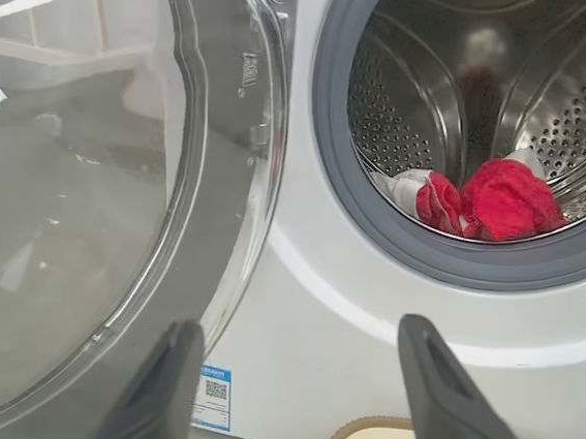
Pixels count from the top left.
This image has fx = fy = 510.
Give the depth of the spot at pixel (393, 426) relative to the camera. (Unit: cm) Round it. 50 centimeters.
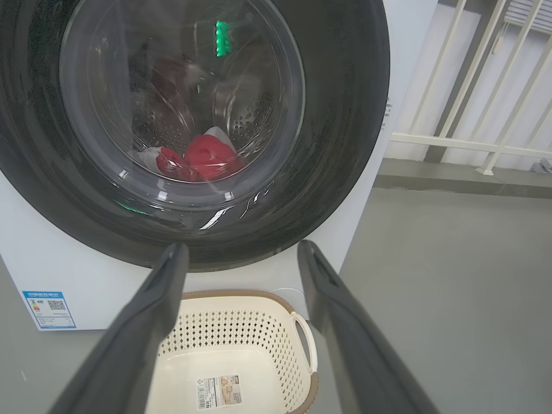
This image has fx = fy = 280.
Give the depth of the spot at pixel (453, 184) relative to the camera. (Unit: cm) Round it. 138 centimeters.
